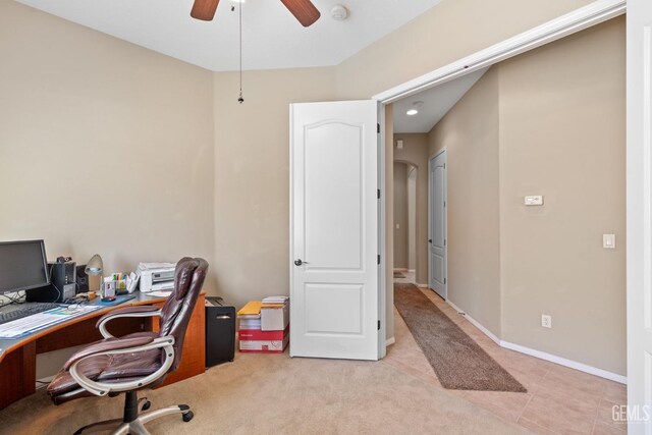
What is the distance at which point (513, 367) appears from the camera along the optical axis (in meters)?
2.64

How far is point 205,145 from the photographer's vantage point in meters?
3.30

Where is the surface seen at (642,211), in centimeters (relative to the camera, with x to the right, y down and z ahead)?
(145, -3, 140)

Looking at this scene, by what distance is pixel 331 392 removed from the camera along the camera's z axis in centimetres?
226

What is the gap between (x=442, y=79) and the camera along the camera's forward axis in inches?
91.7

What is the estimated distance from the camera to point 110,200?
2707 mm

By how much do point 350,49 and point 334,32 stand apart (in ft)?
1.03

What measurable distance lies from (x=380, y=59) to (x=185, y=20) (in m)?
1.70

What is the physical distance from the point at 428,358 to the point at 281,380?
4.43 feet

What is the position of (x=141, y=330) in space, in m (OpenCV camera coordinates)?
(-1.57, 0.96, 2.59)

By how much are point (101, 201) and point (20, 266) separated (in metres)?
0.79

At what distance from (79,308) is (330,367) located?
1.91 m

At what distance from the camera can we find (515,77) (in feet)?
9.67

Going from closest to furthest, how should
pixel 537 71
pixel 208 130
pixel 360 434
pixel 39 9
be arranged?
pixel 360 434
pixel 39 9
pixel 537 71
pixel 208 130

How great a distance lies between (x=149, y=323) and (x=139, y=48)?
2475mm

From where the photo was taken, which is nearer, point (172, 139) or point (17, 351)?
point (17, 351)

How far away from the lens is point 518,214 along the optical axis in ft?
9.68

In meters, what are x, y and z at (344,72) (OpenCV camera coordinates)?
(0.19, -1.49, 3.15)

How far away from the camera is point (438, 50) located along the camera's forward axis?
233cm

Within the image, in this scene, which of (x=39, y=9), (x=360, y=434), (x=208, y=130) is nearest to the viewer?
(x=360, y=434)

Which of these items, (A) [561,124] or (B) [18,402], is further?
(A) [561,124]

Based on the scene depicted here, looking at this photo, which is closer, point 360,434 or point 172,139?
point 360,434

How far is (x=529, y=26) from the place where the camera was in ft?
5.98
